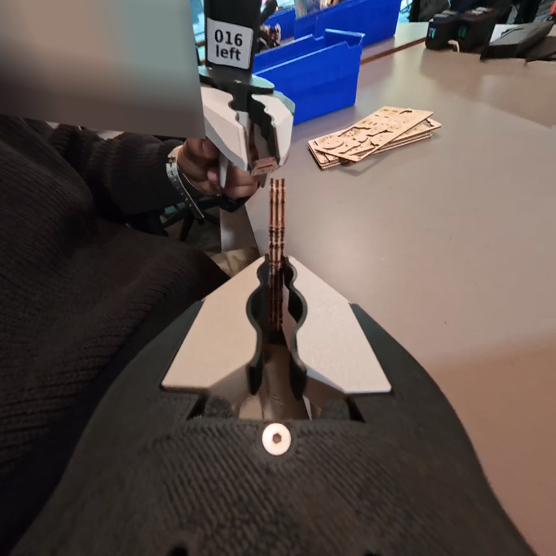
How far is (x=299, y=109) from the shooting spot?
476 millimetres

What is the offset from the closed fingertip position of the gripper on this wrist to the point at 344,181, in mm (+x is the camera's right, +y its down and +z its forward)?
(93, -121, 174)

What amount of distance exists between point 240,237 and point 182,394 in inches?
30.43

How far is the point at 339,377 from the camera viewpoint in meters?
0.066

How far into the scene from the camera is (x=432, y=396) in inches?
2.44

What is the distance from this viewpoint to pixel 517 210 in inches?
8.94

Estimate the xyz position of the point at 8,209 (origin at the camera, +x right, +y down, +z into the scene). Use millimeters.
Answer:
(-187, -48, 162)

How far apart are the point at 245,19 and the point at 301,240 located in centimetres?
19.6

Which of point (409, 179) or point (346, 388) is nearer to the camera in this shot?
point (346, 388)

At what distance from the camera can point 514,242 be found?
0.206m

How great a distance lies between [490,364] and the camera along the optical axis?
6.08 inches

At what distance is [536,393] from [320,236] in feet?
0.670

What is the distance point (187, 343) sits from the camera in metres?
0.077

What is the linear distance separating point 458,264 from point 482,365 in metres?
0.090

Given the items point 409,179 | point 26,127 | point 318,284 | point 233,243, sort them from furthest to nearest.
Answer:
point 233,243, point 409,179, point 26,127, point 318,284

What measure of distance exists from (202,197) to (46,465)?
305 mm

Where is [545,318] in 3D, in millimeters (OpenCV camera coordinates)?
(188, 28, 164)

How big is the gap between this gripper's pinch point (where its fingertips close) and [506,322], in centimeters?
17.2

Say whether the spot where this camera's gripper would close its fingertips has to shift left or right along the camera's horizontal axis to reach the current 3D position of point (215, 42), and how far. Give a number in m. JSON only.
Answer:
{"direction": "left", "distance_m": 0.055}

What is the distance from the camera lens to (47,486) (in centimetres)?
12.5

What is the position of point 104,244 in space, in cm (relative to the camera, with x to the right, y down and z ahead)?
(-17.7, -3.4, 23.9)

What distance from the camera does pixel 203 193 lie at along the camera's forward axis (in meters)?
0.303

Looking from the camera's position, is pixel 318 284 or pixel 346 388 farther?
pixel 318 284

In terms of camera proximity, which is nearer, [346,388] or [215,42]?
[346,388]

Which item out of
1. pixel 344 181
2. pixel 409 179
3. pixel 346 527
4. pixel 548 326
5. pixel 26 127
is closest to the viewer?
pixel 346 527

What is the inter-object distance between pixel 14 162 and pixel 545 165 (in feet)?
1.627

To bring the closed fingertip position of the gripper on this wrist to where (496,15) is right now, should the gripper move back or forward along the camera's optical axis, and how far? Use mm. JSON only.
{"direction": "forward", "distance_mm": 337}
